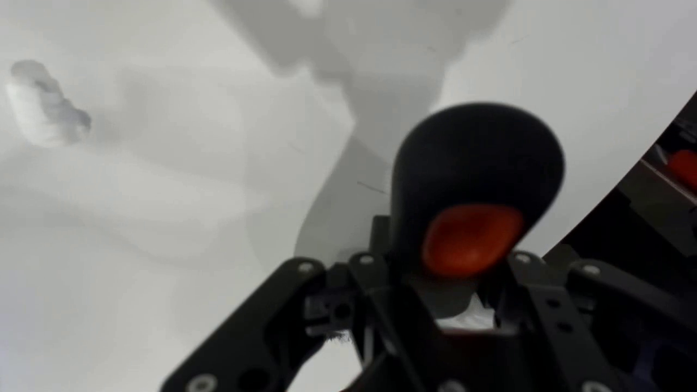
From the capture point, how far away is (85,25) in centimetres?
15.5

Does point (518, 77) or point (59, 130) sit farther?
point (518, 77)

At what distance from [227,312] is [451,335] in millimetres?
229

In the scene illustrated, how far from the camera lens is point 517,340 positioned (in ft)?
0.309

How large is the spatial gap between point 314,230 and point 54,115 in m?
0.144

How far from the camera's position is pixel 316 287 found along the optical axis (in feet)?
0.374

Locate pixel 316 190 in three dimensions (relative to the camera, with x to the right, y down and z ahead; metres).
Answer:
(-0.020, -0.004, 0.233)

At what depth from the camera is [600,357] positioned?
0.076 metres

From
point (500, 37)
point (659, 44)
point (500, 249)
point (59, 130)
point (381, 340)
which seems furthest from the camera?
point (659, 44)

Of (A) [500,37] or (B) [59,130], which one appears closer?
(B) [59,130]

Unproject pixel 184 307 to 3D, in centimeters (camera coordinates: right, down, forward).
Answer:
(-11.5, 7.6, 27.5)

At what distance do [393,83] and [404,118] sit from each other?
22 mm

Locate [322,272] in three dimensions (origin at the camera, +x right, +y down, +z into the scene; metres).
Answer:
(-0.009, 0.022, 0.119)

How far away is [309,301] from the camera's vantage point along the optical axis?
11.0cm

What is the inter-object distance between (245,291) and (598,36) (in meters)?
0.259

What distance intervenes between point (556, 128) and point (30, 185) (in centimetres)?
28.4

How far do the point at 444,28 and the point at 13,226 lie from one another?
0.237 meters

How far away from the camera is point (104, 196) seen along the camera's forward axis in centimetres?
20.5

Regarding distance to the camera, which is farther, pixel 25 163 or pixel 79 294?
pixel 79 294

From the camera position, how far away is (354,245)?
271 millimetres

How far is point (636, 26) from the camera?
0.206 metres

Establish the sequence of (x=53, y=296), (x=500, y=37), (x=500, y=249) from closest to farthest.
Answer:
1. (x=500, y=249)
2. (x=500, y=37)
3. (x=53, y=296)

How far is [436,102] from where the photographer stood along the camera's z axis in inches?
8.34
